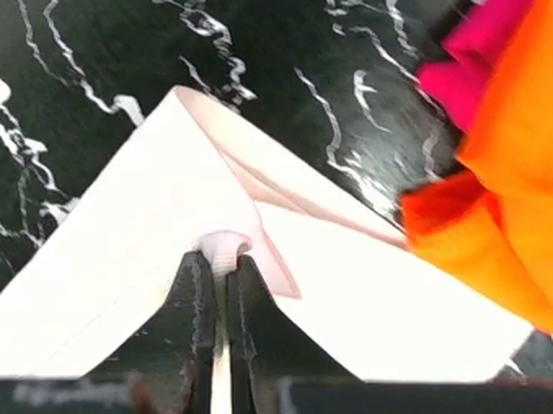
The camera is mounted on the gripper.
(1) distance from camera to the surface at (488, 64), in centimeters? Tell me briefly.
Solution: Relative to the camera, the surface at (488, 64) sits at a depth of 23 centimeters.
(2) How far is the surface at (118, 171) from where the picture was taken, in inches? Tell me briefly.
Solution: The range from the camera to the surface at (118, 171) is 11 inches.
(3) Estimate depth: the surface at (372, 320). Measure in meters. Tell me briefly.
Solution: The surface at (372, 320) lies at roughly 0.28 meters from the camera.
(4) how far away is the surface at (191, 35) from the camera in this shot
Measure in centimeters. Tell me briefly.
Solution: Looking through the camera, the surface at (191, 35) is about 26 centimeters away.
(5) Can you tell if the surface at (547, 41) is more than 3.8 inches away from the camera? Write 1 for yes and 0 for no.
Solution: 1
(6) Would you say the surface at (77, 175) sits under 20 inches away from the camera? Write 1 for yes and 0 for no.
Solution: 1
